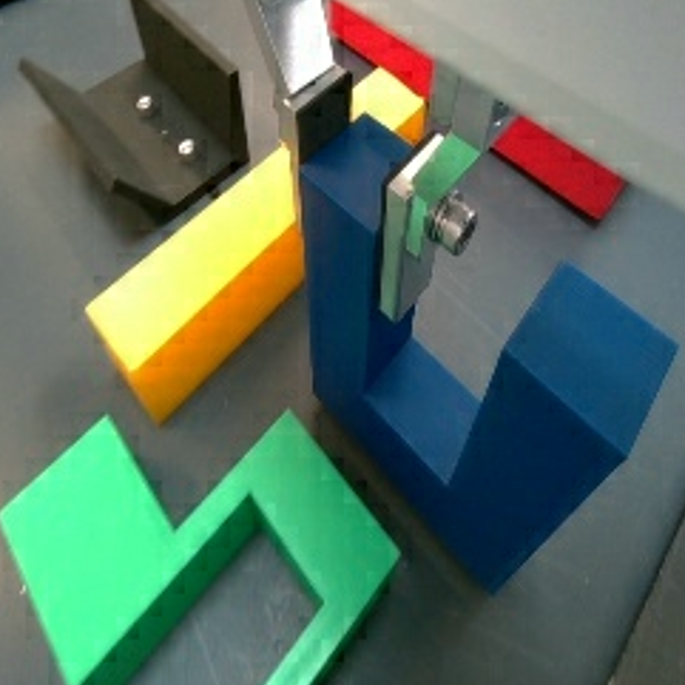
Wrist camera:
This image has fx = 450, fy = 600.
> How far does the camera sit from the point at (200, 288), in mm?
197 millimeters
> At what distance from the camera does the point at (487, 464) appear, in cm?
13.8 centimeters
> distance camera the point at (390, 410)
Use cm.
17.9 centimeters
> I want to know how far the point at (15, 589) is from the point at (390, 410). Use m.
0.162 meters
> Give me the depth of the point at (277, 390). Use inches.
8.6 inches
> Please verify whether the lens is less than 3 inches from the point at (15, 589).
no
